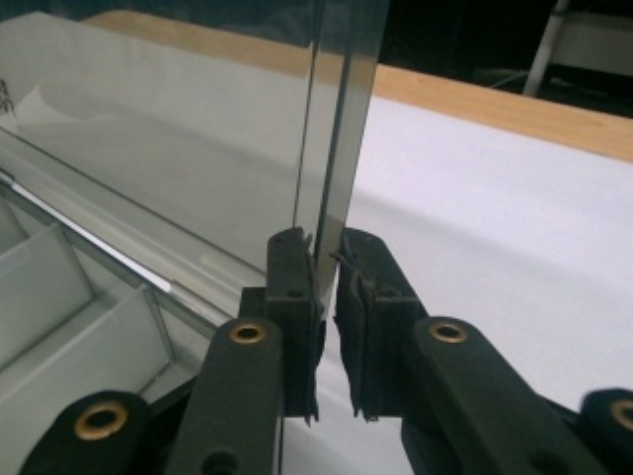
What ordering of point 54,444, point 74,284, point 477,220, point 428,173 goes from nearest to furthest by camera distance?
point 54,444, point 74,284, point 477,220, point 428,173

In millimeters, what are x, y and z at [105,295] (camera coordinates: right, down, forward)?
(-86, 24, 169)

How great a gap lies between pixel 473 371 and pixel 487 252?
0.476ft

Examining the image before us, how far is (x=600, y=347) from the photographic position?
0.162m

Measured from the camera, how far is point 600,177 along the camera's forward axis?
23.8cm

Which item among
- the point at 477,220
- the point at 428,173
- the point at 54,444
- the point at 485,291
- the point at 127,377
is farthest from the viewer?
the point at 428,173

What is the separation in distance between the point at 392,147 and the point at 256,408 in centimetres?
22.2

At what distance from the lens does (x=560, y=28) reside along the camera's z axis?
51.04 inches

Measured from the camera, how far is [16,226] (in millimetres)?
178

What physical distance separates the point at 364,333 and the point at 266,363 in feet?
0.081

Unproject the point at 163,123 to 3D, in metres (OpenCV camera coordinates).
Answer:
(-0.054, -0.040, 0.148)

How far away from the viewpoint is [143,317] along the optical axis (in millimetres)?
127

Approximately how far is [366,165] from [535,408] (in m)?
0.198

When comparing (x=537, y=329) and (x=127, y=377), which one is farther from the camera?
(x=537, y=329)

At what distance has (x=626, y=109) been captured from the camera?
1615 mm

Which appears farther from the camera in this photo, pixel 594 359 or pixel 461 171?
pixel 461 171

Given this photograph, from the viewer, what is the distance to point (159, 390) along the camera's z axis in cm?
14.2

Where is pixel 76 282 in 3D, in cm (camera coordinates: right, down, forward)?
(-9.3, 1.7, 15.9)

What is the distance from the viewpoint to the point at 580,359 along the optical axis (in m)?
0.158

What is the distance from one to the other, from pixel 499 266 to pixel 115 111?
17.0 cm

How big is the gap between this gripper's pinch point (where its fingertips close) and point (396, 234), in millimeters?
98

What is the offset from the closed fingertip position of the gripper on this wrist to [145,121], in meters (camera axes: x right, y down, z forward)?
(-0.065, -0.052, 0.043)

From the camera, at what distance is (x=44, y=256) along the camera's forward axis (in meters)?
0.143

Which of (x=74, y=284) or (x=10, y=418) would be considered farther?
(x=74, y=284)

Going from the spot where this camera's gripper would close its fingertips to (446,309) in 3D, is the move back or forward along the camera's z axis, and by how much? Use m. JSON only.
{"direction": "forward", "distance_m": 0.060}

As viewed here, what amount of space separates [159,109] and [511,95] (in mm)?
296

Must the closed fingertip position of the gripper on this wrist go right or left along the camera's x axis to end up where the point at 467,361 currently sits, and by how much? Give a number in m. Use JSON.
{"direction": "right", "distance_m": 0.021}
